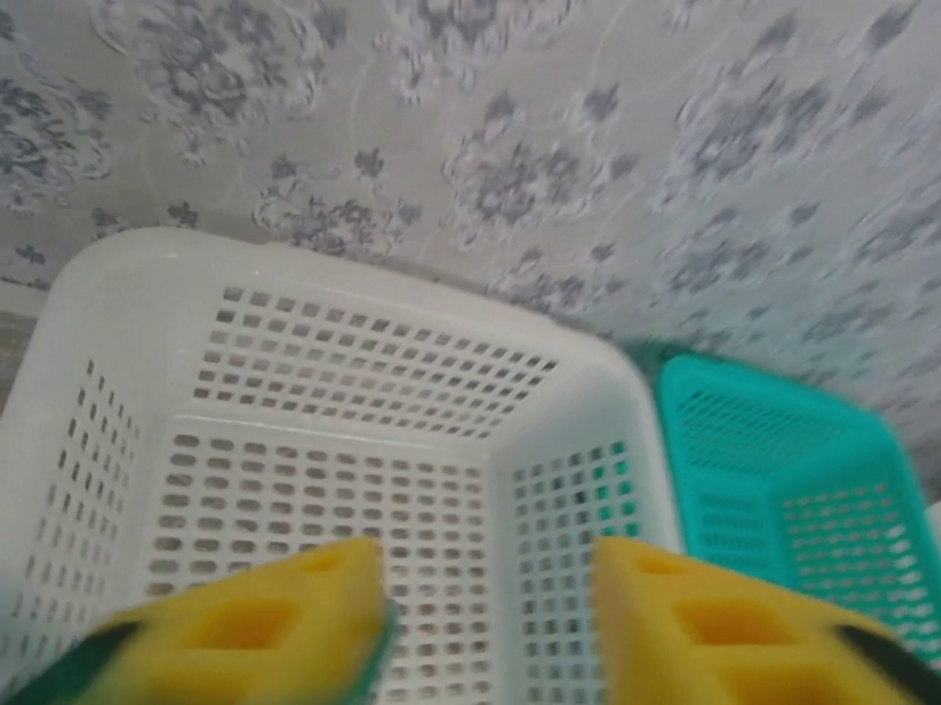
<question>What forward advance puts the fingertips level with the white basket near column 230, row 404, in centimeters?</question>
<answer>17.1 cm</answer>
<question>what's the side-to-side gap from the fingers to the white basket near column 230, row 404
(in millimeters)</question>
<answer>left by 124 mm</answer>
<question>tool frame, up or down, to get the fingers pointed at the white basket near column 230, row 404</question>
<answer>down</answer>
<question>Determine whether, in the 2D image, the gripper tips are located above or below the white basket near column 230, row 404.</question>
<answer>below</answer>
